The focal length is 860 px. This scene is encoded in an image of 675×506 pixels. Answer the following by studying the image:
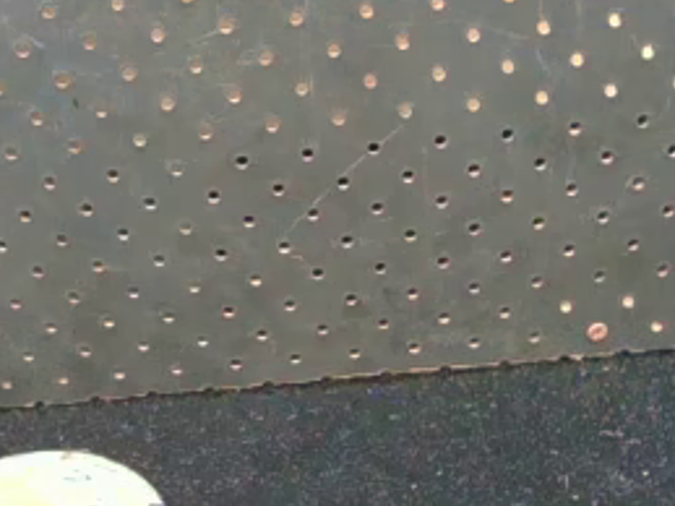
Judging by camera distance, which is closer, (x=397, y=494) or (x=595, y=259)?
(x=397, y=494)

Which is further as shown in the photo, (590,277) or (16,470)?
(590,277)

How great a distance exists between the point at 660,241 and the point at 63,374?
0.259m

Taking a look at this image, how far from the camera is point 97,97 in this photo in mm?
324

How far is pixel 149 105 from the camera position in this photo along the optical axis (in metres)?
0.327

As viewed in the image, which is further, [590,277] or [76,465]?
[590,277]

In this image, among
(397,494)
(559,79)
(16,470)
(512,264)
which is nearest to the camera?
(16,470)

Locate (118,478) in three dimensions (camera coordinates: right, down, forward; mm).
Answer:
(-69, 71, 258)

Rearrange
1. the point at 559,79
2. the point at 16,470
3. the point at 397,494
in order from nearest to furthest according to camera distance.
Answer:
the point at 16,470 → the point at 397,494 → the point at 559,79

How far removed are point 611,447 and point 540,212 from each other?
0.095 meters

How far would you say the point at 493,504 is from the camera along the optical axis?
1.015ft

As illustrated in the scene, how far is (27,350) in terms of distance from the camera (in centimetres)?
36.3

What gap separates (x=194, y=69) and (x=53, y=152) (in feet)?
0.215

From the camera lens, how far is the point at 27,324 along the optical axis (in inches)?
14.08

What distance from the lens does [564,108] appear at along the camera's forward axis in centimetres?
34.0

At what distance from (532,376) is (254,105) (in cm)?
16.4

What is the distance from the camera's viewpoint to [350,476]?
0.324 m

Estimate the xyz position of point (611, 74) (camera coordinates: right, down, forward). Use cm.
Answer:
(10.1, -6.6, 33.7)

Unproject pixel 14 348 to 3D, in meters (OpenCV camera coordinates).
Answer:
(-0.143, 0.042, 0.362)

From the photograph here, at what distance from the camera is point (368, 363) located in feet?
1.233

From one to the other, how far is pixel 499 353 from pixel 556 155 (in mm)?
88

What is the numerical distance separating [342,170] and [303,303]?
6.0 cm

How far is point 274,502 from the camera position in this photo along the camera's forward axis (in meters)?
0.315
